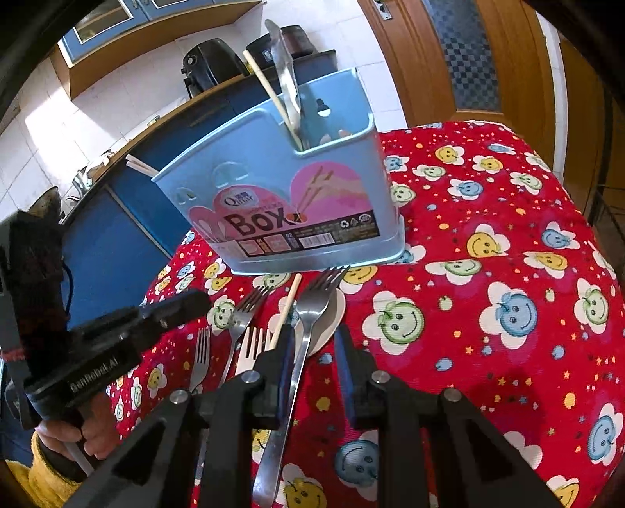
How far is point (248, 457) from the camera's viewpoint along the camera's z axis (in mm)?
49

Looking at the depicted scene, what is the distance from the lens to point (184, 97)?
86.2cm

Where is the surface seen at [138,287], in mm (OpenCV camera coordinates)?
(-487, 45, 539)

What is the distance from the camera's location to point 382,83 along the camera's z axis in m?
0.96

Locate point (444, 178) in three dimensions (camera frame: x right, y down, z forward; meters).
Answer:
(0.143, -0.101, 0.220)

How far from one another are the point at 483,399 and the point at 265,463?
131mm

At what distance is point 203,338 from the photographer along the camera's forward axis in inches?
8.00

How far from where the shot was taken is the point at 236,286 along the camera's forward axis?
223 millimetres

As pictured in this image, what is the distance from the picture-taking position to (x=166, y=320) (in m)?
0.13

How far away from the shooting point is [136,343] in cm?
9.8

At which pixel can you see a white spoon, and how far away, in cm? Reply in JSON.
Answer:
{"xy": [332, 317], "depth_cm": 15.9}

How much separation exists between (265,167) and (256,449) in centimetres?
18.1

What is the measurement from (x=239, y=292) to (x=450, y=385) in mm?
185

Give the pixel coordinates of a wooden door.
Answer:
(488, 59)

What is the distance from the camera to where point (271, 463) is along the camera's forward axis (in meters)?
0.11

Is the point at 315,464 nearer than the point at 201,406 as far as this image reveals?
No

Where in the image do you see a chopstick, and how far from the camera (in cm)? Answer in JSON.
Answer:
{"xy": [287, 307], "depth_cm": 18.0}

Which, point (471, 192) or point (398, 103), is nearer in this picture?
point (471, 192)

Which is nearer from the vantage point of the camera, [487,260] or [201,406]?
[201,406]

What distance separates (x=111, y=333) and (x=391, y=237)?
197mm

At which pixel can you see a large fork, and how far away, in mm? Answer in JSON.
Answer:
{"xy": [309, 313], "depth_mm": 157}

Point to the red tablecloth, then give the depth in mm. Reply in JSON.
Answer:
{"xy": [488, 313], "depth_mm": 111}
